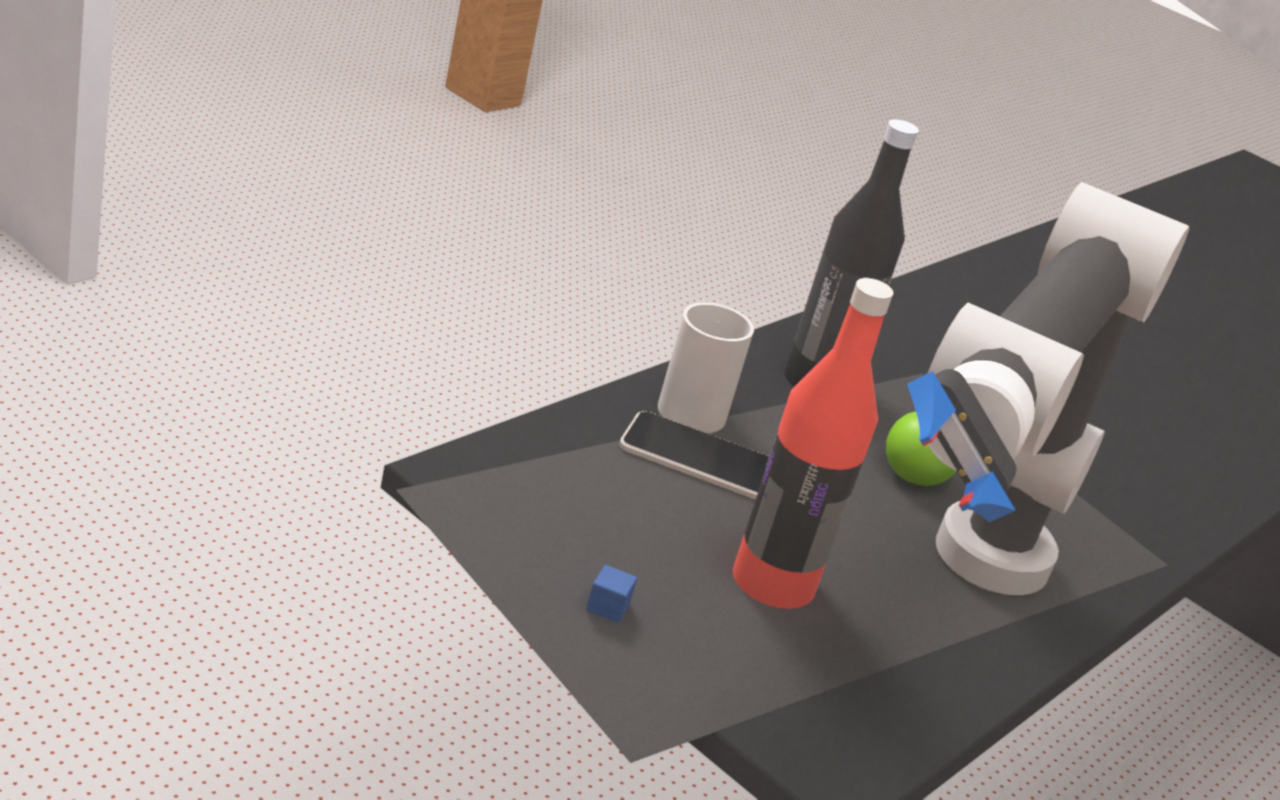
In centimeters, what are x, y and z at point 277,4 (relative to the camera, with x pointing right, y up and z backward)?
(-86.4, 94.3, -403.1)

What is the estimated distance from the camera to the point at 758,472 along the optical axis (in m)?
1.627

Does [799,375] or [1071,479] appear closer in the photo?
[1071,479]

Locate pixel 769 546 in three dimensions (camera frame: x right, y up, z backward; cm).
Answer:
(11.0, -12.5, -144.3)

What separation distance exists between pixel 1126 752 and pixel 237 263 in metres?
1.681

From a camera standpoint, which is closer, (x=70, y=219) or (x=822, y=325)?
(x=822, y=325)

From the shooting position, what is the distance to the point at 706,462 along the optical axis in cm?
162.1

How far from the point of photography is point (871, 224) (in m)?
1.692

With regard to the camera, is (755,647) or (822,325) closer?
(755,647)

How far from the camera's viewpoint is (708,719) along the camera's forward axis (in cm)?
132.7

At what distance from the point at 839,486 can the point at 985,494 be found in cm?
31.4

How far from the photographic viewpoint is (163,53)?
11.962 ft

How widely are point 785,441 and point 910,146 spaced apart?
414mm

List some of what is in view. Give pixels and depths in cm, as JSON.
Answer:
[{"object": "phone", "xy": [695, 453], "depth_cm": 163.0}]

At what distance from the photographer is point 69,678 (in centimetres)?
205.1

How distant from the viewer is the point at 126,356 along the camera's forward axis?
2653 millimetres

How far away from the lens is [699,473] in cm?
160.5

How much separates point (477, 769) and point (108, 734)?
1.440 feet
